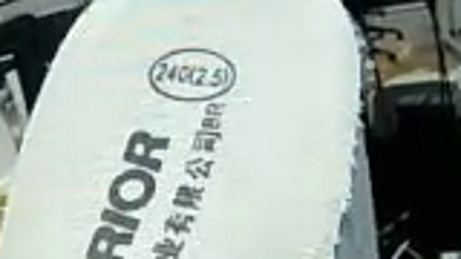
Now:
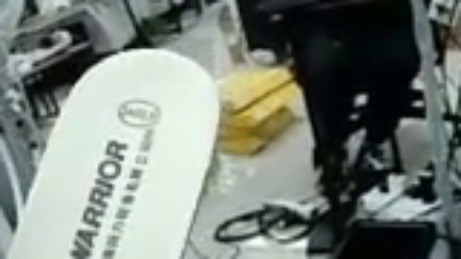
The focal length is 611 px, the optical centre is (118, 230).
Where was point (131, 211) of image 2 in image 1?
moved
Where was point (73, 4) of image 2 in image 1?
out of view
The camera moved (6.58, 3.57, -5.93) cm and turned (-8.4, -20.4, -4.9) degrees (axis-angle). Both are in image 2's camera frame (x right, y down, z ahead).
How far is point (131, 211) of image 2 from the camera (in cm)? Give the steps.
Match in image 1: it moved, so can't triangulate
Depth by eye ≈ 22.4 cm
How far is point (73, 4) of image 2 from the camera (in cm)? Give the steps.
Match in image 1: out of view, so can't triangulate
Depth by eye ≈ 555.9 cm
